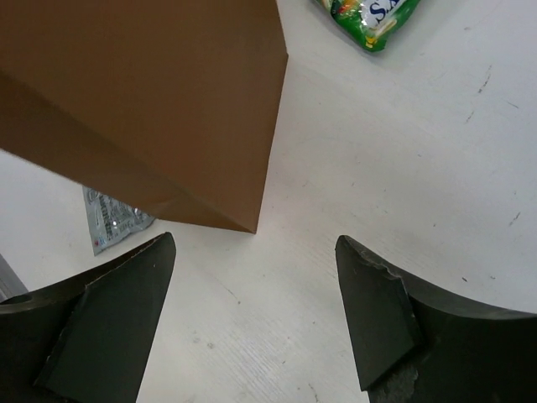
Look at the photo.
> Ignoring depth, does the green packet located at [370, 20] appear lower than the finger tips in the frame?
No
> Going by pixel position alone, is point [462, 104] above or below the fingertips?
Above
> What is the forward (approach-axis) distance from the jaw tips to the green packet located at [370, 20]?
28.2 cm
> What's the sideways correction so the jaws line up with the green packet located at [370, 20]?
Right 11.0 cm
